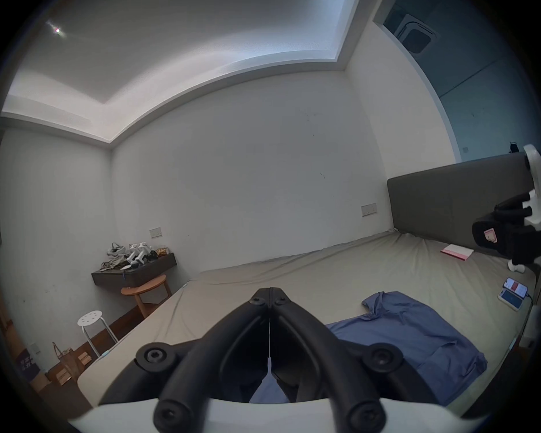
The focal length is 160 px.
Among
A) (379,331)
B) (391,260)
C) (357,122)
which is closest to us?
(379,331)

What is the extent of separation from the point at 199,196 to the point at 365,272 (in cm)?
146.5

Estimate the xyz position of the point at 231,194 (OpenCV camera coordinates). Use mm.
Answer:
(-347, -197, 1430)

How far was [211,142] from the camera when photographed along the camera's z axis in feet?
4.629

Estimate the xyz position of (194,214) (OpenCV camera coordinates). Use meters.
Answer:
(-0.734, -0.023, 1.462)

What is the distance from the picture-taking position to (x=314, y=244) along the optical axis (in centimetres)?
141.9

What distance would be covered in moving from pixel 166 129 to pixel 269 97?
1189 millimetres

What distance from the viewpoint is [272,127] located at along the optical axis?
4.502ft

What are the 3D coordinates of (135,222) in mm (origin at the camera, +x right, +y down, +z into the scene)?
(-1612, 67, 1511)

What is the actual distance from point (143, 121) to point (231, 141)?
1.247 metres

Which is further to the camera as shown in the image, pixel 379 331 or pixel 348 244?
pixel 348 244

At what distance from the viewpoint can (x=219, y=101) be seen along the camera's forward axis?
1379 millimetres

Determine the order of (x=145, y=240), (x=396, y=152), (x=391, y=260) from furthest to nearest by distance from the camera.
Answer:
(x=145, y=240) → (x=396, y=152) → (x=391, y=260)

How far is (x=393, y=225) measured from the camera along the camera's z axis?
51.55 inches

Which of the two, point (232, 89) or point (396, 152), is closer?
point (396, 152)

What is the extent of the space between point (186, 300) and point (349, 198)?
5.080ft

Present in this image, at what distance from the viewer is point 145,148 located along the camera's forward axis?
145.1 centimetres

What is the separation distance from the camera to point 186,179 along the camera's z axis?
144.5cm

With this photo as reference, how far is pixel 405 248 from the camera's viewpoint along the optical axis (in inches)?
34.34

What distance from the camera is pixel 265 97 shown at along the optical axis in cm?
135.5

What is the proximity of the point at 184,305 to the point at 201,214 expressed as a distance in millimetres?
856

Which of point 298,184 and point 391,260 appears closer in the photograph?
point 391,260

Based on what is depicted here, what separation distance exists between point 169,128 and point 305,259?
1.937m
